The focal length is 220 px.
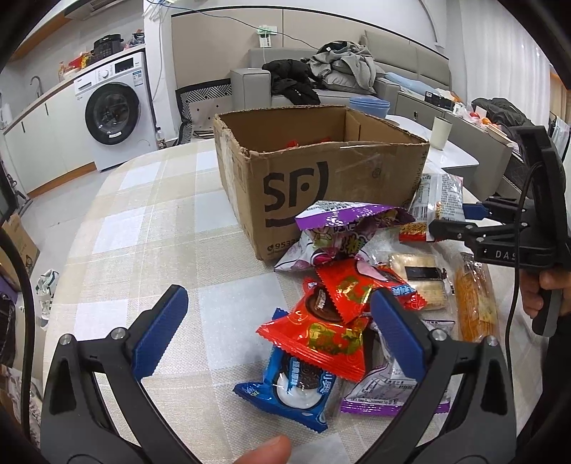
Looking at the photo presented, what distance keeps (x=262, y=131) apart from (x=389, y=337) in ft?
1.032

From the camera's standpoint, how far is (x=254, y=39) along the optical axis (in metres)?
1.682

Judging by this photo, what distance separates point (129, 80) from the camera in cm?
123.5

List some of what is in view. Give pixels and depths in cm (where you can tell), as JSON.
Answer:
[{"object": "purple bag", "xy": [343, 228]}, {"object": "open cardboard box", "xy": [314, 171], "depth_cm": 18.9}, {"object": "blue cookie packet", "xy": [289, 393], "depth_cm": 12.4}]

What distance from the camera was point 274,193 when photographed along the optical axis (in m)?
0.189

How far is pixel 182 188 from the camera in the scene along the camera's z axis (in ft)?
1.225

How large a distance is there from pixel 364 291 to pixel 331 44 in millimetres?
2522

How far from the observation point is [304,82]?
5.381 feet

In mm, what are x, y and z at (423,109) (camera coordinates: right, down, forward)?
(1160, -931, 1279)

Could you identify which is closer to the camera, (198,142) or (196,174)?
(196,174)

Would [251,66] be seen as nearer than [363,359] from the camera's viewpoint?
No

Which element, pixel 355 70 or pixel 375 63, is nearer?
pixel 355 70

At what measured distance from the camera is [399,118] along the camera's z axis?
126.2 centimetres

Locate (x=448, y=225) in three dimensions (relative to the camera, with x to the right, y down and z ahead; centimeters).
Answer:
(17.5, -0.1, 17.6)

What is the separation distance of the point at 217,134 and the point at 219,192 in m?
0.120

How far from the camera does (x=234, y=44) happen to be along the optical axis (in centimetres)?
168.0

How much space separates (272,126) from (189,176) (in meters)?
0.201

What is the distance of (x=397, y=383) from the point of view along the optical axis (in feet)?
0.356
